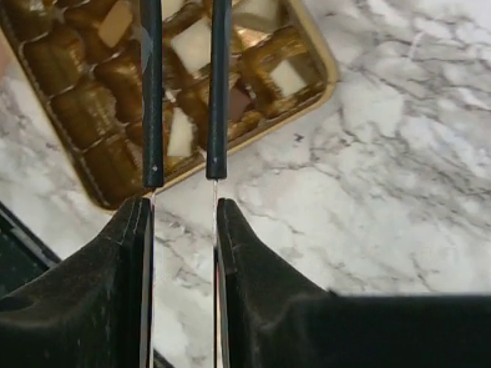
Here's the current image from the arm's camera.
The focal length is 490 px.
Would moving the gripper 0.14 m in its pointing direction leave it still before the gold tray seen at (x=65, y=4)? (yes/no)
Yes.
How far should you strafe to line up with the gold tray seen at (x=65, y=4)? Roughly is fine. Answer in a sentence.
I'd say 0.09 m to the left.
